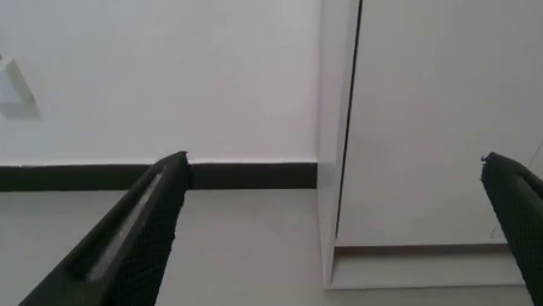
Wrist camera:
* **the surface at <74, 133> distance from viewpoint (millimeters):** 683
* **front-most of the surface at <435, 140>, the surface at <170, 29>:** surface at <435, 140>
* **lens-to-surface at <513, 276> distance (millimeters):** 580
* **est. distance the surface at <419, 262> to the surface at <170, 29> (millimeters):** 513
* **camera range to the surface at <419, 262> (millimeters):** 599
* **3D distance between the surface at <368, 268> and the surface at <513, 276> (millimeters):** 235
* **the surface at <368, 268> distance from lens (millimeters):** 595
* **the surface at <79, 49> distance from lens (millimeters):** 598
